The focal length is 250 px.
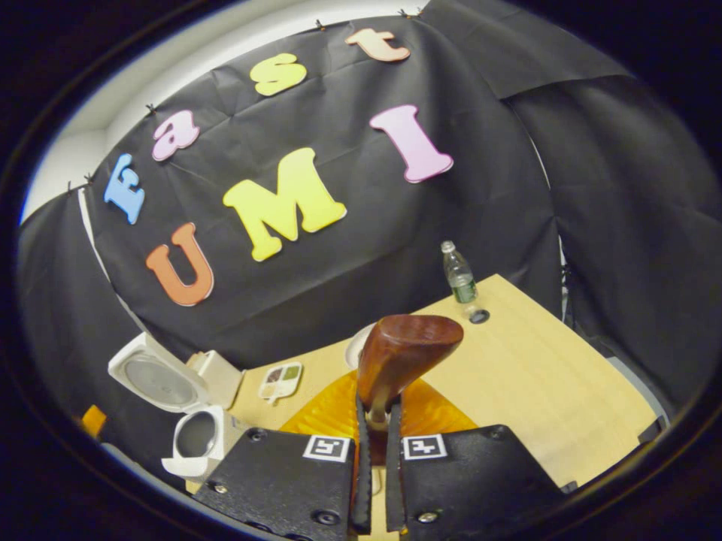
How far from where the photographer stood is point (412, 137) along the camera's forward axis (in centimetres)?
69.3

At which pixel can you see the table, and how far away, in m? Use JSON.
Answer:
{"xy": [538, 376], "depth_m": 0.313}

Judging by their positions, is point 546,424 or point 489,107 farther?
point 489,107

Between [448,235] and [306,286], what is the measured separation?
0.52 meters

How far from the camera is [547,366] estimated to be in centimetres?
31.8

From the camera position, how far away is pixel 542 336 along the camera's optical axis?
38.7 centimetres

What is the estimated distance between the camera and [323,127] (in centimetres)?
70.1

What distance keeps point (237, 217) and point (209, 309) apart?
0.42 metres

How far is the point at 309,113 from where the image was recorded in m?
0.68

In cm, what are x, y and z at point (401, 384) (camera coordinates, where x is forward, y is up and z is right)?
(8.1, -4.9, 1.5)

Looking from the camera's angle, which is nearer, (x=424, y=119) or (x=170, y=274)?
(x=424, y=119)

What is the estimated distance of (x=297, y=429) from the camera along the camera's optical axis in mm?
73

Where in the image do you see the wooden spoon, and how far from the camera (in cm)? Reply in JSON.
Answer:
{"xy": [405, 350], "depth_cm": 7.1}

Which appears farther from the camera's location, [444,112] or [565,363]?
[444,112]

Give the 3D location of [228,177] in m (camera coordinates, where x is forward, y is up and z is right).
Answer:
(0.724, 0.382, -0.484)

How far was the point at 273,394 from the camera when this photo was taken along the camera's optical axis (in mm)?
608

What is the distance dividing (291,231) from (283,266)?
136mm

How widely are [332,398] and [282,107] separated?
3.225 ft

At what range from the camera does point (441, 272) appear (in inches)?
31.59
